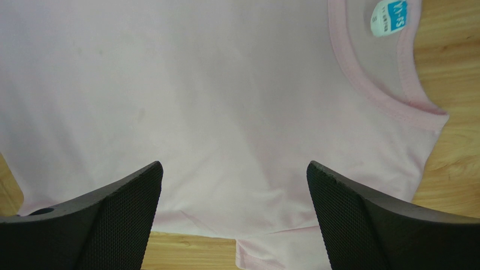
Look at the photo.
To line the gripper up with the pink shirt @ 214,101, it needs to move 24 millimetres left.
